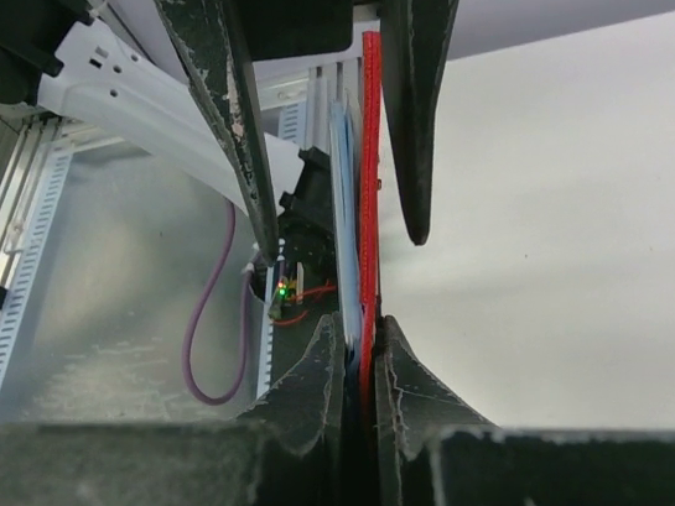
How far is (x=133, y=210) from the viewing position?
0.731m

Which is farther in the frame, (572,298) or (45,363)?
(45,363)

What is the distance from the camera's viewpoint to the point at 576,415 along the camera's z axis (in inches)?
17.33

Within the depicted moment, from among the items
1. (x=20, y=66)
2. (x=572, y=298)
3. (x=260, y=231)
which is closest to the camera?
(x=260, y=231)

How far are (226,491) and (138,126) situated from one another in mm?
422

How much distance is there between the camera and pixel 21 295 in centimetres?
71.6

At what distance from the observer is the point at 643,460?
0.103 feet

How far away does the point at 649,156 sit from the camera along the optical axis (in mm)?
532

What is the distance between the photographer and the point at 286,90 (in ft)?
2.461

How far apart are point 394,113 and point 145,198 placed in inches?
25.12

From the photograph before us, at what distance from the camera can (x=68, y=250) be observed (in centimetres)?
73.4

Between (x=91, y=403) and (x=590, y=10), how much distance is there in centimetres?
75.2

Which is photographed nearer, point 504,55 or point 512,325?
point 512,325

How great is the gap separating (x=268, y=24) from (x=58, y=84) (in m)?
0.269

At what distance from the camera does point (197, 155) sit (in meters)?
0.431

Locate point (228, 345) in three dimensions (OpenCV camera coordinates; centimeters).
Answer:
(-11.6, 10.0, 58.2)

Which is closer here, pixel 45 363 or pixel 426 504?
pixel 426 504

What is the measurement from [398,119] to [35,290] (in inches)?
27.48

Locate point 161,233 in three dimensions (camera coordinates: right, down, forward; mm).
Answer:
(-223, -25, 696)

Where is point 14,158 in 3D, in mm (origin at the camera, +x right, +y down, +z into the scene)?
(-506, -147, 869)

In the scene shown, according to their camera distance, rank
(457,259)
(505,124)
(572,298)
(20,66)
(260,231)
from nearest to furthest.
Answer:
(260,231) < (20,66) < (572,298) < (457,259) < (505,124)

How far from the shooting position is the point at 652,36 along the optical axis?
23.71 inches

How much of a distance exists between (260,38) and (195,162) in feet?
0.887
